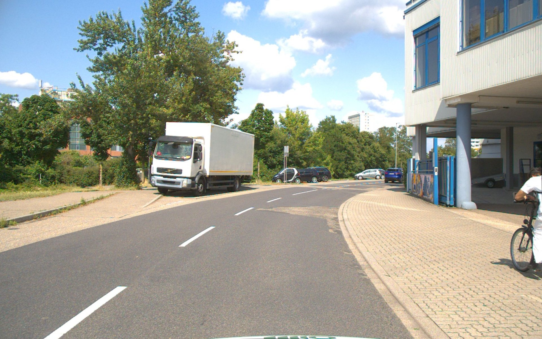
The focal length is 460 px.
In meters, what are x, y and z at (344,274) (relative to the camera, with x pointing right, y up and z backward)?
(1.05, -1.56, -6.95)

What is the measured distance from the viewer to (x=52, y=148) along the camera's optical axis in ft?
127

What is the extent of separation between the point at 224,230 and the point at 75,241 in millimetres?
3475

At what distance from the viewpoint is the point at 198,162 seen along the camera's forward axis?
22265 mm

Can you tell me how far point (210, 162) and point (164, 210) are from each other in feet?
24.3

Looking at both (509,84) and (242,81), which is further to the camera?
(242,81)

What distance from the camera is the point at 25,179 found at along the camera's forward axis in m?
35.9

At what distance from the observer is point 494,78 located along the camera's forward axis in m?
16.0

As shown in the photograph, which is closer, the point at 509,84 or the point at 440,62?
the point at 509,84

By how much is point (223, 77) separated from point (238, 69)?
3.79 metres

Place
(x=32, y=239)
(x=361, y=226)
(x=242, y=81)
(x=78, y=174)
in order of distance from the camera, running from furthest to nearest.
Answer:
1. (x=78, y=174)
2. (x=242, y=81)
3. (x=361, y=226)
4. (x=32, y=239)

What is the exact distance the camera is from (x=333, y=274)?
22.5 ft

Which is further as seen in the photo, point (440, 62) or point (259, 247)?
point (440, 62)

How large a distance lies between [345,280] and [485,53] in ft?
43.2

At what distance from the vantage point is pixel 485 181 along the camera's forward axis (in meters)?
31.6

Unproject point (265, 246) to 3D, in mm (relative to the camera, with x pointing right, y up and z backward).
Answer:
(-194, -1527, -9162)

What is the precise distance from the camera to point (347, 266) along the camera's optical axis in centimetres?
756

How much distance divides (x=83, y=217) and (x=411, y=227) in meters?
9.29

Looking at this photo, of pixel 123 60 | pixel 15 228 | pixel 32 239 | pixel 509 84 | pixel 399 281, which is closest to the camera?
pixel 399 281

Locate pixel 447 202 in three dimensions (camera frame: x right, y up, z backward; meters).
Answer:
(7.04, -1.40, -18.64)

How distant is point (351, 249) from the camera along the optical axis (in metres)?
9.26

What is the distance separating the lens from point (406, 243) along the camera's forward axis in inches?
386

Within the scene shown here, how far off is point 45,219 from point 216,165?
11938 millimetres
